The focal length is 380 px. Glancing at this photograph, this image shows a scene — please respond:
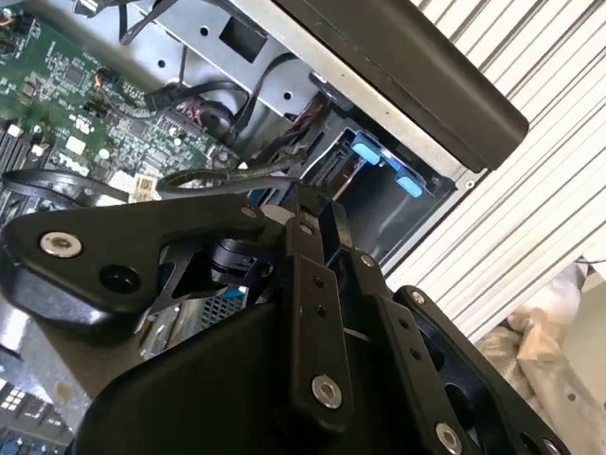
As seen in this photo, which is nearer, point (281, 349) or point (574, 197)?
point (281, 349)

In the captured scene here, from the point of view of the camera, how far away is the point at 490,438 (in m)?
0.082

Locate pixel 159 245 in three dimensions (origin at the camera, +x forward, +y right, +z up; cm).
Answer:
(8.1, -3.1, -0.4)

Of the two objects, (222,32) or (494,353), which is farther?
(494,353)

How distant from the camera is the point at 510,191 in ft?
1.283

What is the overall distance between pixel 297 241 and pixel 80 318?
0.198ft

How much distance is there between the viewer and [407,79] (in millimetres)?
171

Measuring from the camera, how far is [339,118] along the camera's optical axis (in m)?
0.216

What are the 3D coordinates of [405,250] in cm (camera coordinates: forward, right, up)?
(21.7, 6.0, -1.4)

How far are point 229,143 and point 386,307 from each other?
26.9cm

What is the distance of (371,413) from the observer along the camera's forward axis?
0.072 metres

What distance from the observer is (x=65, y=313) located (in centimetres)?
6.3

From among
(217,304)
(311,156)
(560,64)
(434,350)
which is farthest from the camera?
(560,64)

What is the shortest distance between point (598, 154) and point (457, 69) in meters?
0.303

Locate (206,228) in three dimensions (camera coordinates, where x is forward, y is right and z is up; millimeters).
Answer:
(95, -24, -1)

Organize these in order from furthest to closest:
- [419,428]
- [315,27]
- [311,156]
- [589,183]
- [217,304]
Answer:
1. [589,183]
2. [217,304]
3. [311,156]
4. [315,27]
5. [419,428]

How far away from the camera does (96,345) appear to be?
0.213 ft

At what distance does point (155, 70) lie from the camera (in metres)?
0.309

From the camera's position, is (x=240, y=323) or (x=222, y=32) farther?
(x=222, y=32)

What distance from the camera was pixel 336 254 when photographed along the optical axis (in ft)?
0.420

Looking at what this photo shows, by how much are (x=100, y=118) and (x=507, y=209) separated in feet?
1.327

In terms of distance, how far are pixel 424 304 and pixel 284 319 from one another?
5.3cm

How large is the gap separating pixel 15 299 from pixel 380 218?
22.3cm
